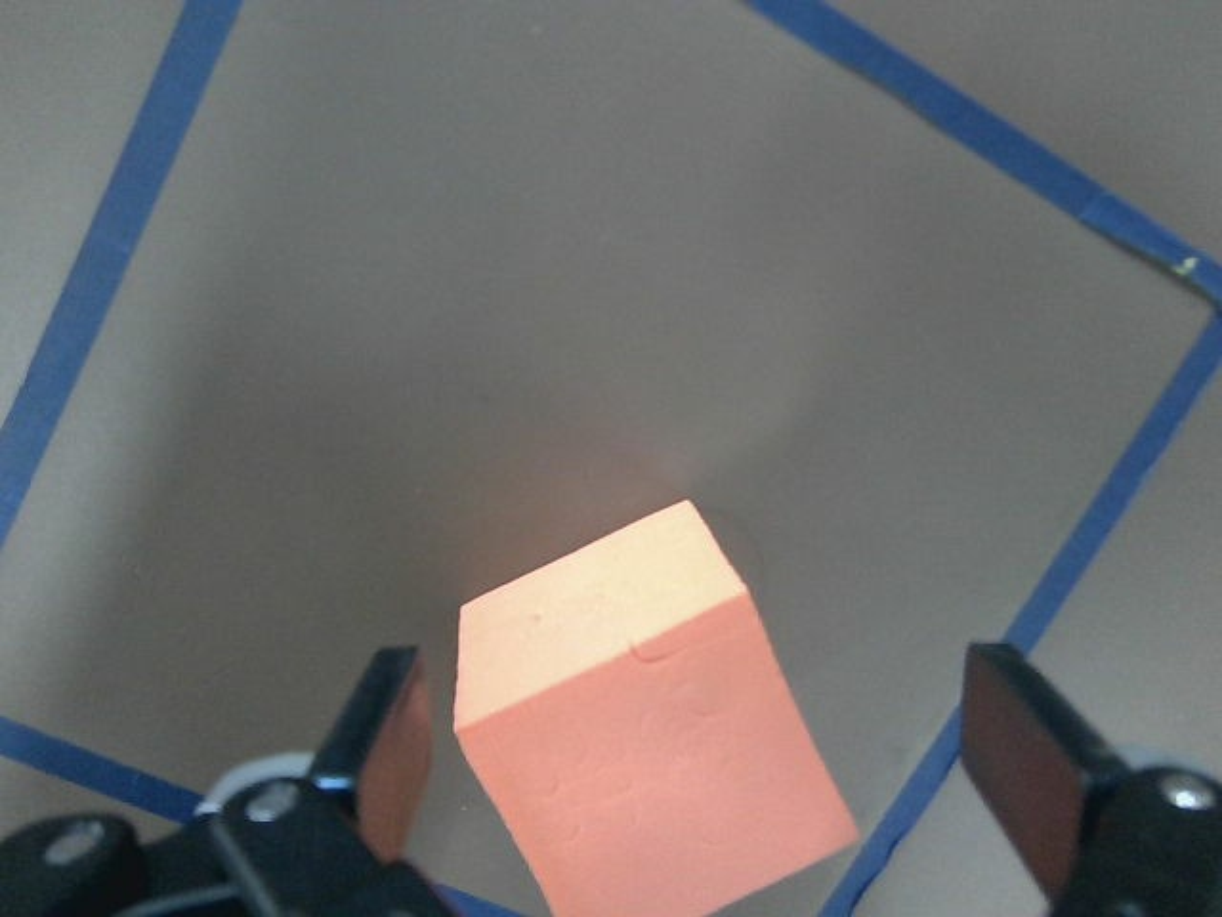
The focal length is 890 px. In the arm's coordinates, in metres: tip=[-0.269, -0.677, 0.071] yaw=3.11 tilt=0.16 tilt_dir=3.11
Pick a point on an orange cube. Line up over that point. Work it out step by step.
Orange cube: at (634, 736)
Where the gripper would land: (689, 668)
Offset right in the image ≈ -0.010 m
Offset up in the image ≈ -0.012 m
Image right, in the arm's axes = (cos(yaw), sin(yaw)) = (cos(3.11), sin(3.11)) = (-1.000, 0.032)
Image up, in the arm's axes = (-sin(yaw), cos(yaw)) = (-0.032, -1.000)
Move = offset right × image right + offset up × image up = -0.010 × (-1.000, 0.032) + (-0.012) × (-0.032, -1.000) = (0.010, 0.012) m
Goal = tip + move = (-0.269, -0.677) + (0.010, 0.012) = (-0.259, -0.665) m
Distance to move = √(0.010² + 0.012²) = 0.016 m
Lined up before the move (within 0.02 m)? 0.016 < 0.02, so yes
